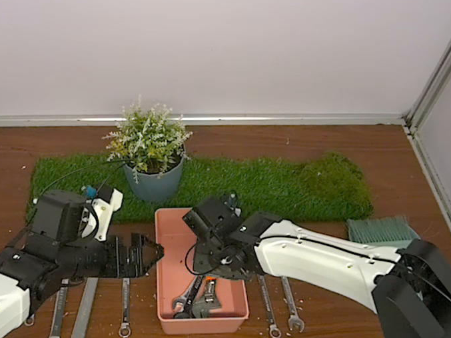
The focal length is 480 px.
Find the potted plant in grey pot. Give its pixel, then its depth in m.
(150, 140), 0.949 m
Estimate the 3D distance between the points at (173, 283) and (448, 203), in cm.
69.2
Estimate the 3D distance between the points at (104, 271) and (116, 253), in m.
0.039
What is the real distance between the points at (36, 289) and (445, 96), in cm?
106.0
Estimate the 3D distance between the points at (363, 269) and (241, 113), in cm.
80.4
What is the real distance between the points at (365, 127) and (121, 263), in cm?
83.0
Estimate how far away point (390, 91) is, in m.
1.186
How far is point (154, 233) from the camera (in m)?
0.925
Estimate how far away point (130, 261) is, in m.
0.722
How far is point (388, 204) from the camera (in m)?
1.073
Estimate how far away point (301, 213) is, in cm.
103.9
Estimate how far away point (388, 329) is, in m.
0.495
